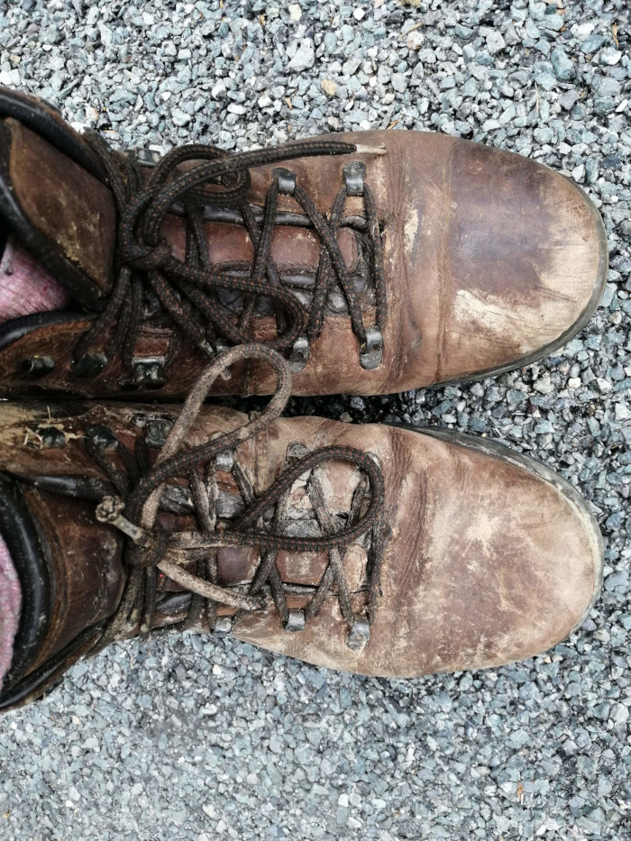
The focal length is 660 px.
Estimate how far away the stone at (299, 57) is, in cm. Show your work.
Edge pixels: (311, 38), (291, 72)
Real size: about 1.9 cm
Size in pixels = sqrt((311 - 291)^2 + (72 - 38)^2) = 39 px
Distance from the camera = focal length * real size / size in pixels = 660 * 1.9 / 39 = 32.2 cm
